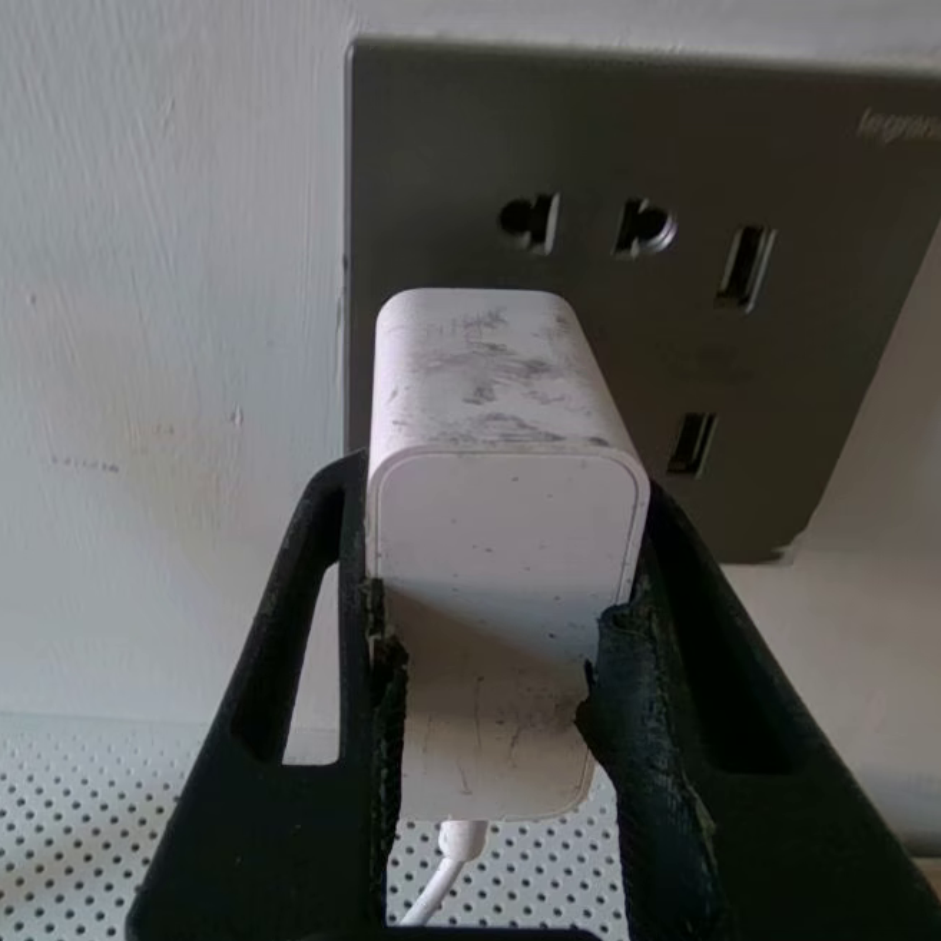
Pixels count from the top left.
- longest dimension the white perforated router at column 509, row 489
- Along its longest axis, the white perforated router at column 509, row 489 measures 71 mm.
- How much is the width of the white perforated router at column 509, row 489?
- A gripper closing on the white perforated router at column 509, row 489 needs an opening of about 29 mm.
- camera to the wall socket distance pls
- The estimated depth of the wall socket from the camera is 137 mm.
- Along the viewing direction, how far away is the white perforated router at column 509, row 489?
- The white perforated router at column 509, row 489 appears at a camera distance of 98 mm.
